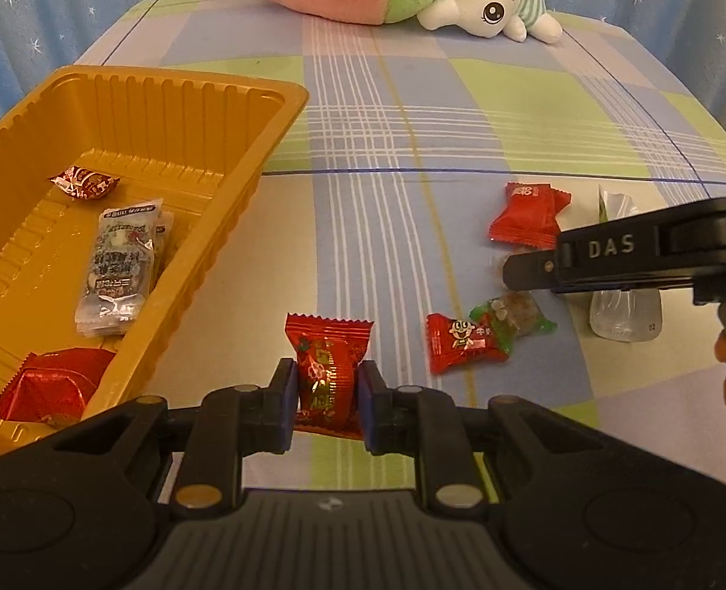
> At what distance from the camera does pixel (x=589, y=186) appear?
~30.9 centimetres
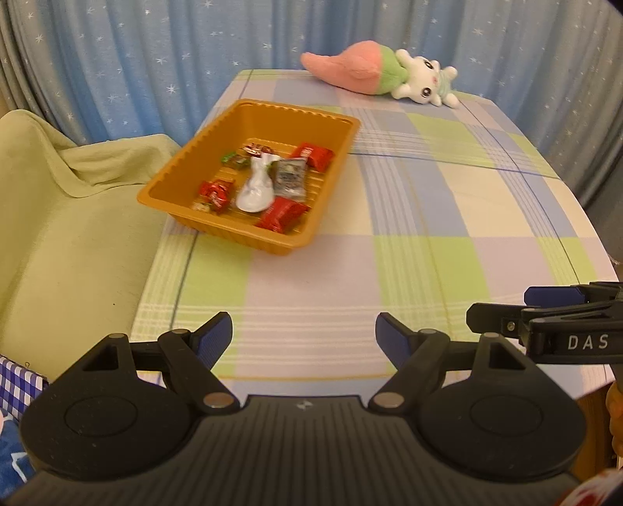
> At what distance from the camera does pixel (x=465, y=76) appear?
~71.9 centimetres
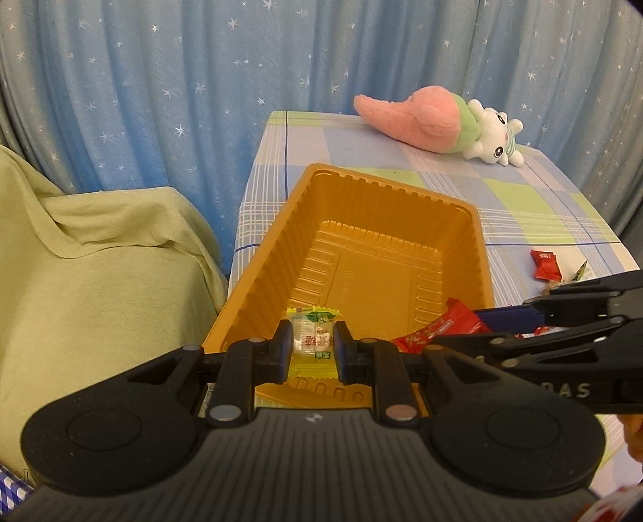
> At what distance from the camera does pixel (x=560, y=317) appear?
~13.7 centimetres
